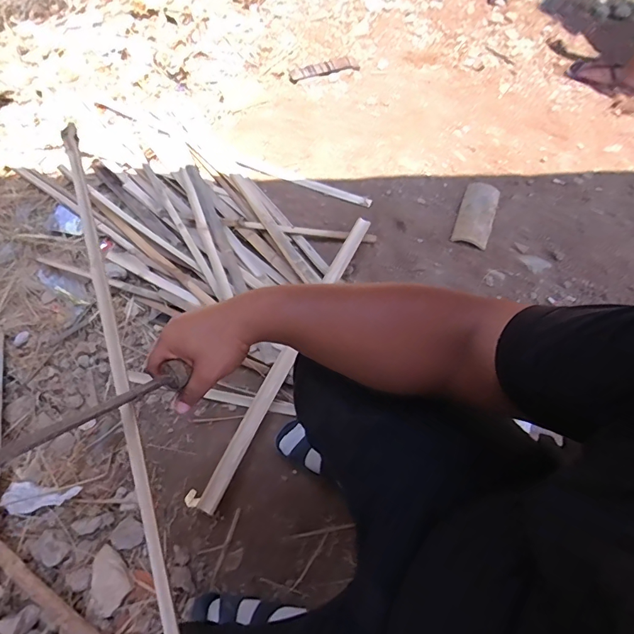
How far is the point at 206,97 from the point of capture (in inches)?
53.81

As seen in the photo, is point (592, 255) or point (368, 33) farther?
point (368, 33)

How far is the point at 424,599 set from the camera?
0.409 metres

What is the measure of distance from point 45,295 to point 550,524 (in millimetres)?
1075

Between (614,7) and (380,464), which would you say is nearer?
(380,464)

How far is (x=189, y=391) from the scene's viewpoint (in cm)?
43.4

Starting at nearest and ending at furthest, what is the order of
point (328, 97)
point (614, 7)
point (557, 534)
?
point (557, 534), point (328, 97), point (614, 7)

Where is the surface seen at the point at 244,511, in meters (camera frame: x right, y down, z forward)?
(-0.136, 0.365, 0.807)

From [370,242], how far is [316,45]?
877mm

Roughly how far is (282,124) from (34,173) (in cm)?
69.2

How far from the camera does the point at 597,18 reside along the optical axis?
1.524 m

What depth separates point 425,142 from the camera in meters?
1.239

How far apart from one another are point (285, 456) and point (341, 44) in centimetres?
139.8

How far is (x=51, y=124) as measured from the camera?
124.3cm

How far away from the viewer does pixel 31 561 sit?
0.756 meters

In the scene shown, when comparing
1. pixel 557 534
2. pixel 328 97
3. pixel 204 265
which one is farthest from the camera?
pixel 328 97

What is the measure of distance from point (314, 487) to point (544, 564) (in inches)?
19.66

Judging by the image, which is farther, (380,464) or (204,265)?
(204,265)

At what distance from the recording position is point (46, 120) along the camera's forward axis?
1260 millimetres

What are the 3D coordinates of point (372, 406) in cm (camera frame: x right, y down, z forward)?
(5.9, 9.5, 45.4)

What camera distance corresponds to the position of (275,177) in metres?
1.190

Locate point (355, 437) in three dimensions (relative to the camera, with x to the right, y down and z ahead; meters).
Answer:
(0.041, 0.129, 0.461)

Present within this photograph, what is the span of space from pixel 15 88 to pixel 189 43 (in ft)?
1.858
